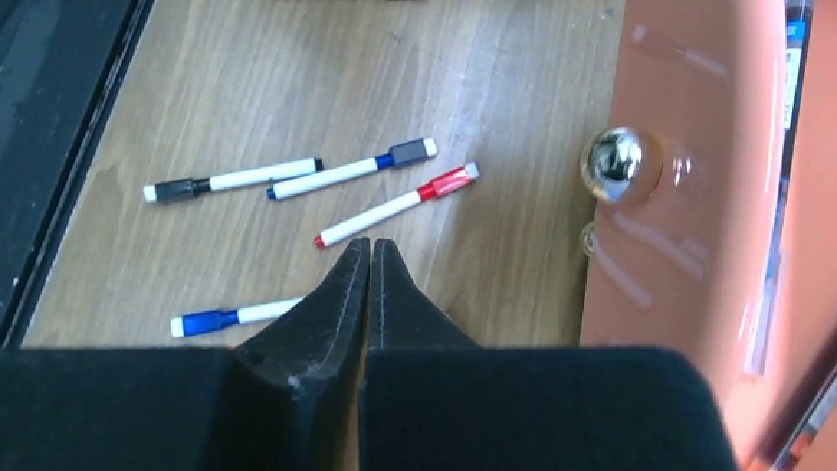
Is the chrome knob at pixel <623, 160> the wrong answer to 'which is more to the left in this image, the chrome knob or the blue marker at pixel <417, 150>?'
Yes.
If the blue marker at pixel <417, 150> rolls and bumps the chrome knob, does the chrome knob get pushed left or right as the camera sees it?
Right.
